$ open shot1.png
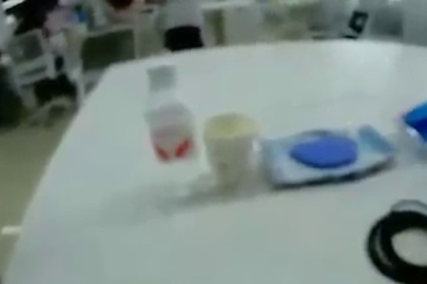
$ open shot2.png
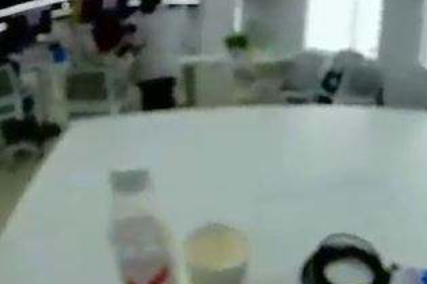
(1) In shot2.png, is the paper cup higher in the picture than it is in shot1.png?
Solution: no
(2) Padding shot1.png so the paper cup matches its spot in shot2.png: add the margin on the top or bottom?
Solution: top
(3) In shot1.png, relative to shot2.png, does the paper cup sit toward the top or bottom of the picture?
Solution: top
